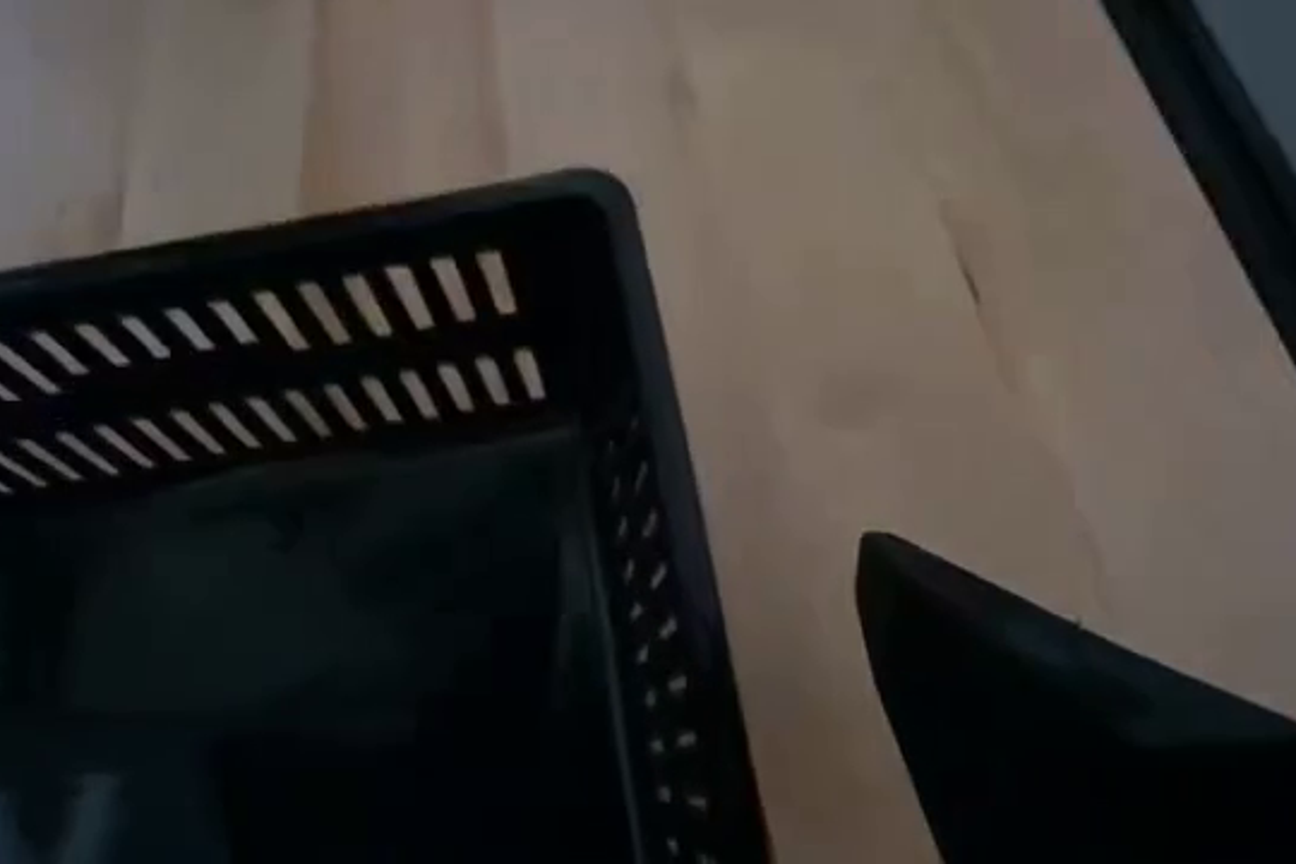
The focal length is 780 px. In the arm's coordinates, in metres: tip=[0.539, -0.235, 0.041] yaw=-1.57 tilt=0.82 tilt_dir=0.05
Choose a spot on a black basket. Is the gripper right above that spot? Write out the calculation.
Black basket: at (270, 385)
Spot straight below the gripper: (723, 575)
Error right in the image ≈ -0.075 m
Error up in the image ≈ 0.036 m
Image right, in the arm's axes = (cos(yaw), sin(yaw)) = (cos(-1.57), sin(-1.57)) = (0.001, -1.000)
Image up, in the arm's axes = (-sin(yaw), cos(yaw)) = (1.000, 0.001)
Move = error right × image right + error up × image up = -0.075 × (0.001, -1.000) + 0.036 × (1.000, 0.001) = (0.036, 0.075) m
New position = tip + move = (0.539, -0.235) + (0.036, 0.075) = (0.575, -0.160) m
Length of the move = √(0.036² + 0.075²) = 0.083 m
Lined up (within 0.02 m)? 0.083 ≥ 0.02, so no
